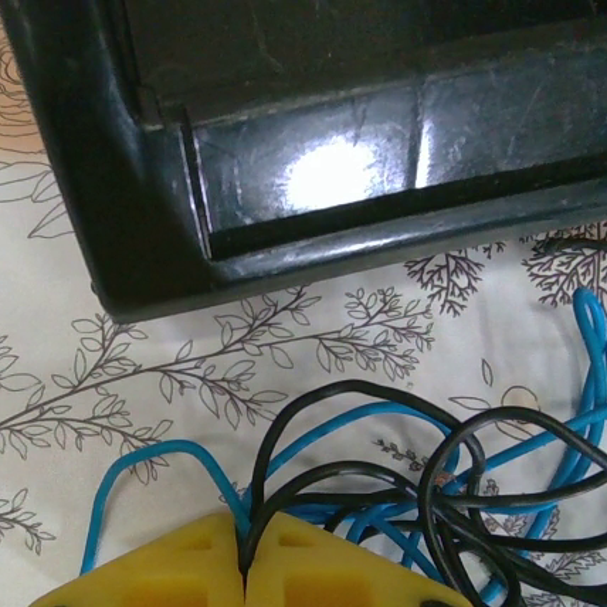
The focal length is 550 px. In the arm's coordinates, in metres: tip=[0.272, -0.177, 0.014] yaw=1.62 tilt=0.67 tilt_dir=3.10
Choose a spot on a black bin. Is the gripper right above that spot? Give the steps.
Black bin: pixel (148, 170)
Spot straight below the gripper: (244, 541)
Offset right in the image ~ -0.014 m
Offset up in the image ~ 0.045 m
Image right, in the arm's axes = (cos(yaw), sin(yaw)) = (cos(1.62), sin(1.62)) = (-0.049, 0.999)
Image up, in the arm's axes = (-sin(yaw), cos(yaw)) = (-0.999, -0.049)
Move = offset right * image right + offset up * image up = -0.014 * (-0.049, 0.999) + 0.045 * (-0.999, -0.049) = (-0.044, -0.016) m
New position = tip + move = (0.272, -0.177) + (-0.044, -0.016) = (0.228, -0.193) m
Length of the move = sqrt((-0.044)**2 + (-0.016)**2) = 0.047 m
Lined up (within 0.02 m)? 0.047 >= 0.02, so no
